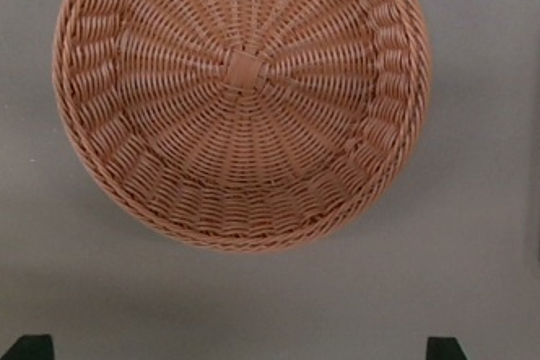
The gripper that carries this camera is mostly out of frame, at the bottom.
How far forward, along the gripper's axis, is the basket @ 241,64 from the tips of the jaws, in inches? approximately 15 in
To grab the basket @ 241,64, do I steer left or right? left
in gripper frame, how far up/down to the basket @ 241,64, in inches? up by 2 in
